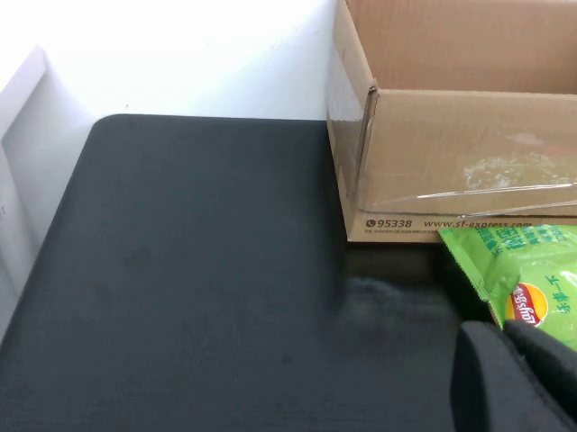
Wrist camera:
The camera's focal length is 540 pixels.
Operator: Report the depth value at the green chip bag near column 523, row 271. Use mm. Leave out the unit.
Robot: 396
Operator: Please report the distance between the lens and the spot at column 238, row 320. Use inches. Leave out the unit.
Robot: 16.4
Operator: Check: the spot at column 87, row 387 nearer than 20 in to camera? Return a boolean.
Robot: True
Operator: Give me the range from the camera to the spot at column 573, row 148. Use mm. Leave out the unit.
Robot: 418
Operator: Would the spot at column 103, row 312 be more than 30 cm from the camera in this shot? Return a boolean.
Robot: True
